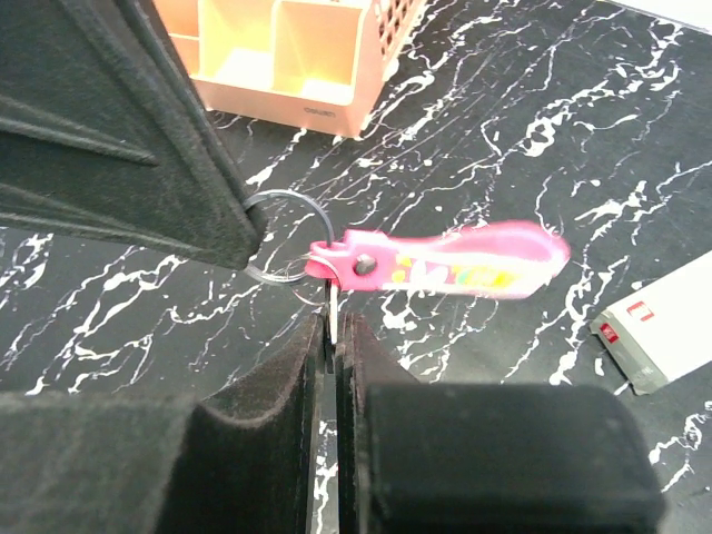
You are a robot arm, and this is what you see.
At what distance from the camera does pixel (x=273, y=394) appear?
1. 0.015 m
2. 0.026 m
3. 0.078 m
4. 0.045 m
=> 3.
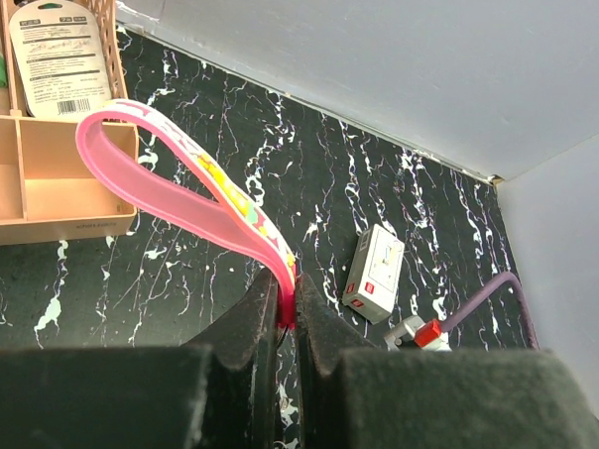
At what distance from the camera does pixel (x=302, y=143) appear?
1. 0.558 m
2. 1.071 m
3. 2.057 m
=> 1.
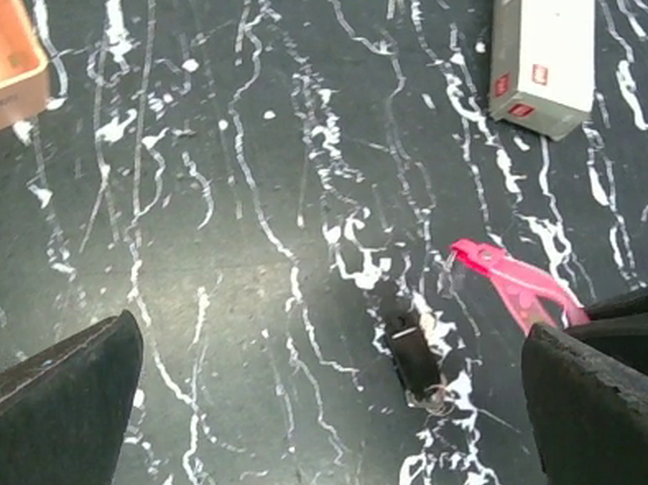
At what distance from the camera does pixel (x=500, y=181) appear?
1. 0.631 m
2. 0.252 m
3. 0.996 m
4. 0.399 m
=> 4.
